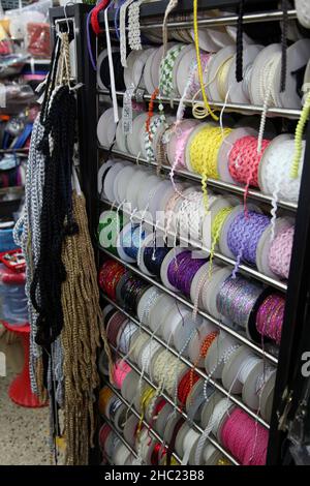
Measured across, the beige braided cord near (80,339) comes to 0.10 m.
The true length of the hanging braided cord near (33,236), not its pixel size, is 0.57 m.
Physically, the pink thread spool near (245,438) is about 0.11 m in length.
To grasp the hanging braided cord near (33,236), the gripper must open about 0.05 m.
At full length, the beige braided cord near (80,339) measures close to 0.59 m.
